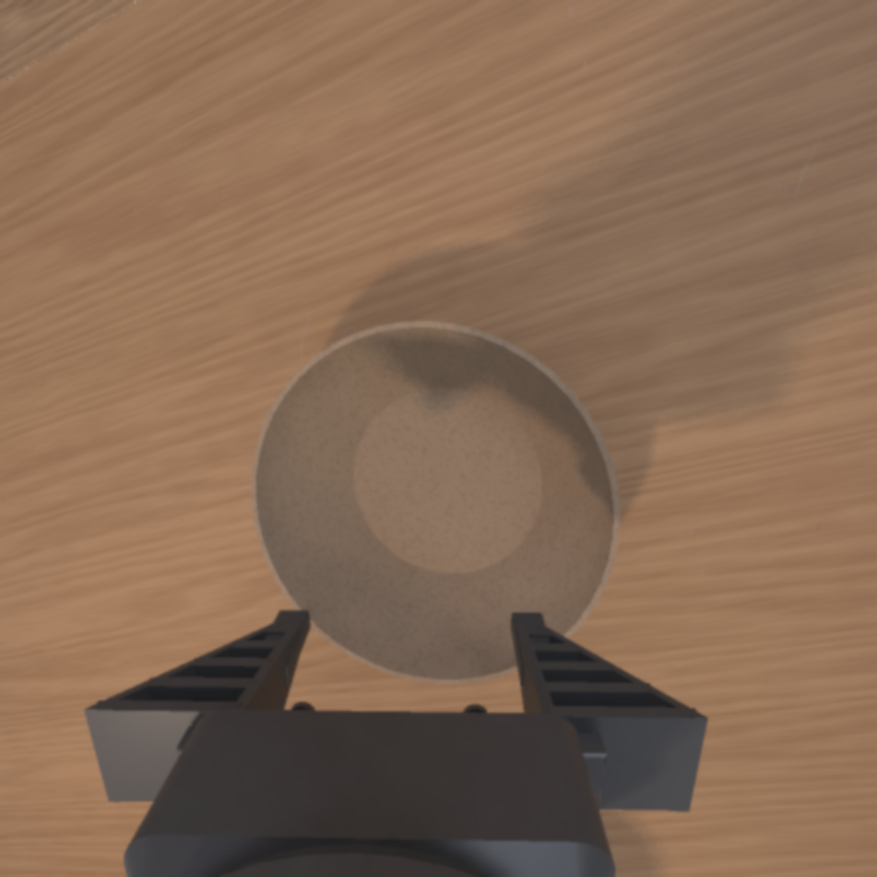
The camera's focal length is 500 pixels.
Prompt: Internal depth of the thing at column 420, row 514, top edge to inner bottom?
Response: 4.4 centimeters

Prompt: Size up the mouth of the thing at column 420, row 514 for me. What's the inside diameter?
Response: 14.2 centimeters

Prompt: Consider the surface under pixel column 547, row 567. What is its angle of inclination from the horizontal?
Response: 55 degrees

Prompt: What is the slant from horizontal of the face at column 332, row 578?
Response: 59 degrees

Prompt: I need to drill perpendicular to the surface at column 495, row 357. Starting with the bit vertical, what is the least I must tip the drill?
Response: 63 degrees

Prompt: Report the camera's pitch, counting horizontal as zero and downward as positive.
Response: 73 degrees

